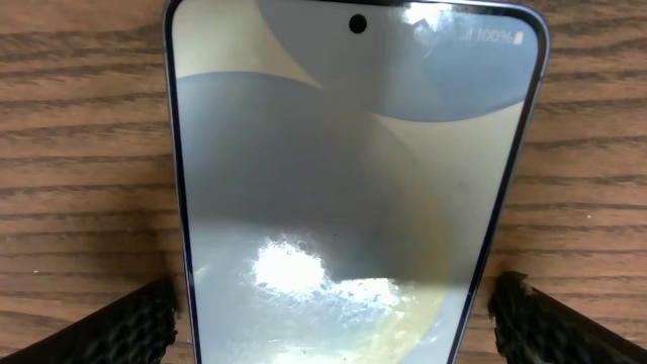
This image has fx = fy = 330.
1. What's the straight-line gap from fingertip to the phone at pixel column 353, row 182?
Approximately 0.041 metres.
